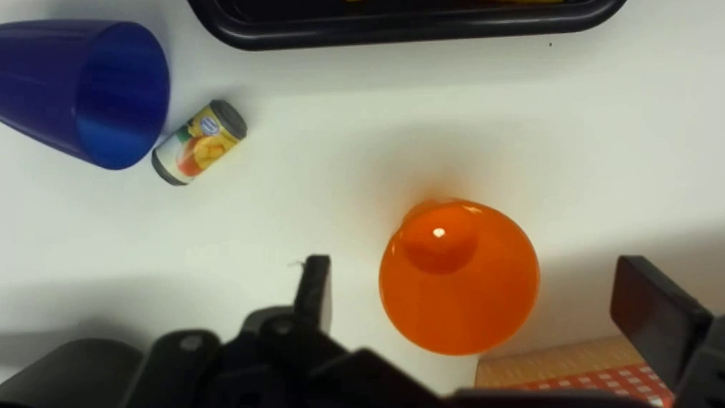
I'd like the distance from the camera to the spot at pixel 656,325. The spot at pixel 656,325 is at a depth of 0.134 meters.
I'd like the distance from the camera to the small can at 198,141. The small can at 198,141 is at a depth of 0.296 meters.
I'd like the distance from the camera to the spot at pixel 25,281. The spot at pixel 25,281 is at a depth of 0.347 meters.
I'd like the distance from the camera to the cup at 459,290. The cup at 459,290 is at a depth of 0.283 meters.
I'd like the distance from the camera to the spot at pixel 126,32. The spot at pixel 126,32 is at a depth of 0.272 meters.
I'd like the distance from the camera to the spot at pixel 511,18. The spot at pixel 511,18 is at a depth of 0.276 meters.
